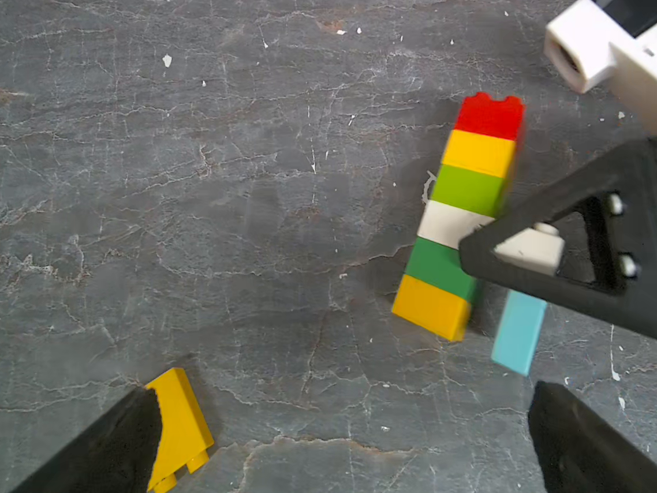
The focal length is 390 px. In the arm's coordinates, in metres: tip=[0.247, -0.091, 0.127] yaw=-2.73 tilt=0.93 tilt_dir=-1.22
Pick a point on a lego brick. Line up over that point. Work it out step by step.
Lego brick: at (425, 305)
Where the gripper would land: (326, 407)
Offset right in the picture ≈ 0.047 m
Offset up in the picture ≈ 0.044 m
Picture right, in the arm's axes = (cos(yaw), sin(yaw)) = (cos(-2.73), sin(-2.73)) = (-0.916, -0.400)
Picture up, in the arm's axes = (-sin(yaw), cos(yaw)) = (0.400, -0.916)
Move = offset right × picture right + offset up × picture up = 0.047 × (-0.916, -0.400) + 0.044 × (0.400, -0.916) = (-0.025, -0.059) m
New position = tip + move = (0.247, -0.091) + (-0.025, -0.059) = (0.222, -0.150) m
Length of the move = √((-0.025)² + (-0.059)²) = 0.064 m
Lined up already (within 0.02 m)? 0.064 ≥ 0.02, so no
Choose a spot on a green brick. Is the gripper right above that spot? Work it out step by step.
Green brick: at (433, 264)
Where the gripper would land: (326, 407)
Offset right in the picture ≈ 0.052 m
Offset up in the picture ≈ 0.062 m
Picture right, in the arm's axes = (cos(yaw), sin(yaw)) = (cos(-2.73), sin(-2.73)) = (-0.916, -0.400)
Picture up, in the arm's axes = (-sin(yaw), cos(yaw)) = (0.400, -0.916)
Move = offset right × picture right + offset up × picture up = 0.052 × (-0.916, -0.400) + 0.062 × (0.400, -0.916) = (-0.023, -0.078) m
New position = tip + move = (0.247, -0.091) + (-0.023, -0.078) = (0.224, -0.169) m
Length of the move = √((-0.023)² + (-0.078)²) = 0.081 m
Lined up (within 0.02 m)? 0.081 ≥ 0.02, so no
